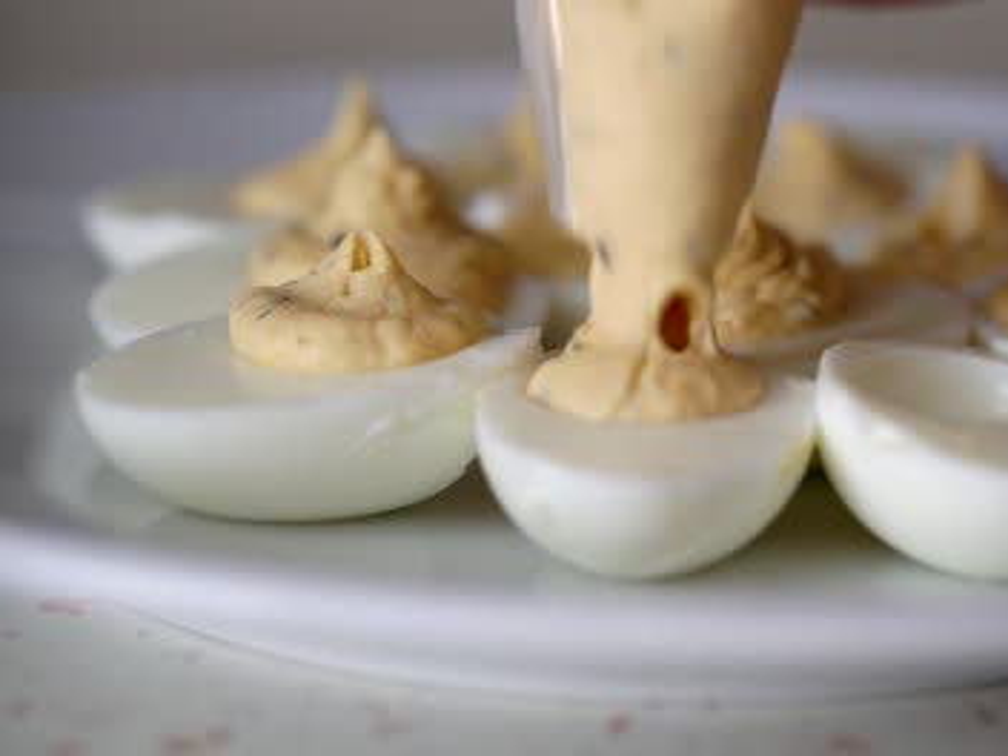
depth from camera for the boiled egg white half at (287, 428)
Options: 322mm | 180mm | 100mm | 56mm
322mm

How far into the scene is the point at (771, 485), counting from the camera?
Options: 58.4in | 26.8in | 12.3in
12.3in

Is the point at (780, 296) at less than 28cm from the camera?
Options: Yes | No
No

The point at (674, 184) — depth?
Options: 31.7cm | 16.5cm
31.7cm

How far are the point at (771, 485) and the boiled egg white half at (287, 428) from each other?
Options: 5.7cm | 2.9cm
5.7cm

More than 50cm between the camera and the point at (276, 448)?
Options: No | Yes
No

